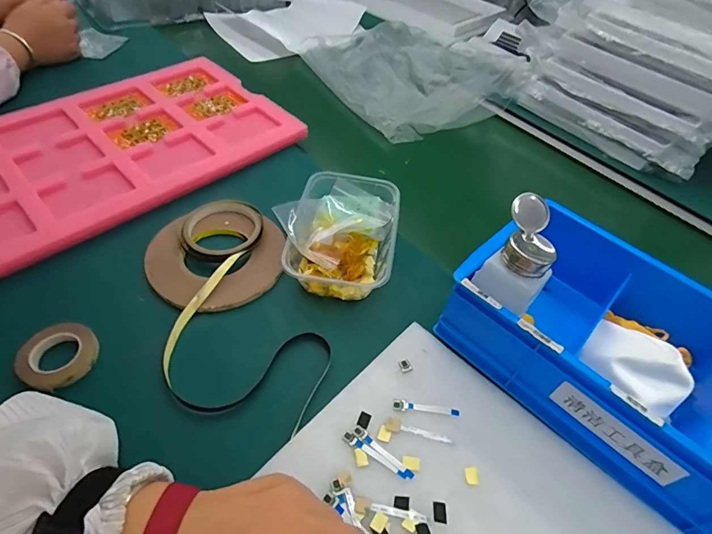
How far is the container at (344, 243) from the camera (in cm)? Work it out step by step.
Opposite edges: (334, 172), (335, 298)
Physical size ~ 14.8 cm
Size in the image = sqrt((335 - 334)**2 + (298 - 172)**2) = 126 px
Focal length ~ 420 px
Distance from the camera = focal length * physical size / size in the image = 420 * 14.8 / 126 = 49.3 cm
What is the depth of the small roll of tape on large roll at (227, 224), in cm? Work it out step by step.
Opposite edges: (181, 229), (263, 229)
Physical size ~ 9.7 cm
Size in the image = 263 - 181 = 82 px
Distance from the camera = focal length * physical size / size in the image = 420 * 9.7 / 82 = 49.7 cm
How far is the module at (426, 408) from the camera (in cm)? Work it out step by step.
Opposite edges: (393, 404), (459, 411)
Physical size ~ 6.0 cm
Size in the image = sqrt((459 - 393)**2 + (411 - 404)**2) = 66 px
Distance from the camera = focal length * physical size / size in the image = 420 * 6.0 / 66 = 38.2 cm
